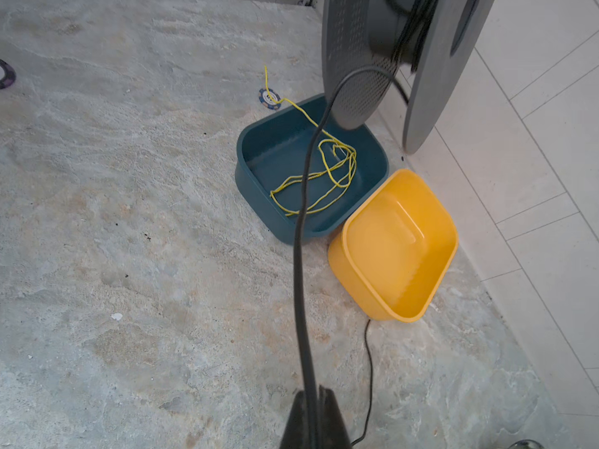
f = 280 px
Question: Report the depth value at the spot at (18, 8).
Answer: 0.374 m

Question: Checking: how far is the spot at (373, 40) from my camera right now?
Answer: 0.217 m

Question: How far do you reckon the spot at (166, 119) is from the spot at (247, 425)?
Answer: 0.368 m

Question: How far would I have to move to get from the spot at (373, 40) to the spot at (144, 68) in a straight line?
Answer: 0.339 m

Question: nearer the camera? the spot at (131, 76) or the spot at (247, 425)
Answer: The spot at (247, 425)

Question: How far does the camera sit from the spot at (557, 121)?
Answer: 0.441 m

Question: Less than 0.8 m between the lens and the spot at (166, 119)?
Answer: Yes

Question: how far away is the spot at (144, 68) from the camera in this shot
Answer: 0.416 m

